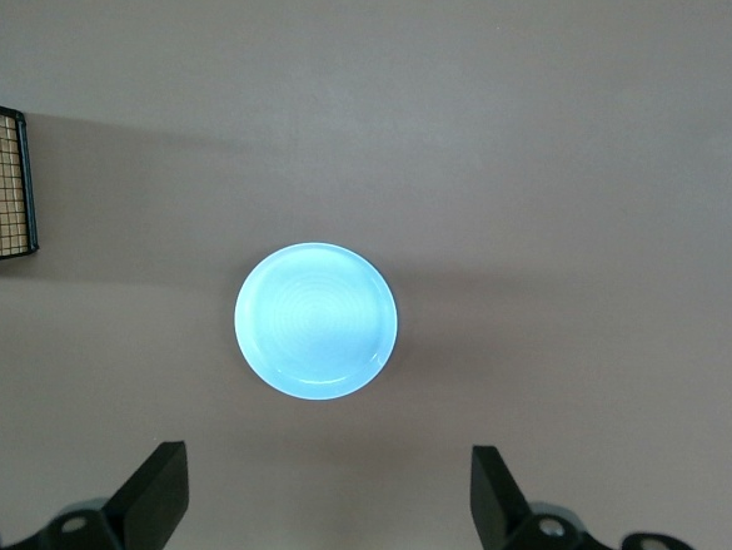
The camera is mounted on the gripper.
In this picture, how far from the camera is pixel (541, 1)? In millimeters, please. Reply in plain English. -> Pixel (541, 1) sits about 510 mm away.
the depth at pixel (149, 436)? In millimeters, please. Reply in plain English. -> Pixel (149, 436) sits about 601 mm away.
I'd like the distance from the camera to pixel (164, 436). In millimeters, please. Reply in plain English. -> Around 601 mm.
Compute the norm of the vector from pixel (408, 207) to pixel (149, 436). In millimeters, please. Reply in plain English. -> ~427 mm
What's the distance to pixel (408, 207) from the camera position? In millimeters, please. Reply in plain English. -> Pixel (408, 207) sits about 549 mm away.
How far are pixel (204, 525) and pixel (21, 213) from each other? In millimeters, please. Reply in plain English. -> My estimate is 440 mm.
What's the distance to pixel (468, 203) from the camera position? In millimeters, please. Reply in plain English. -> That's 547 mm.
Which lies at a shorter distance from the camera: pixel (21, 213) or pixel (204, 525)? Reply in plain English. -> Pixel (21, 213), it seems.
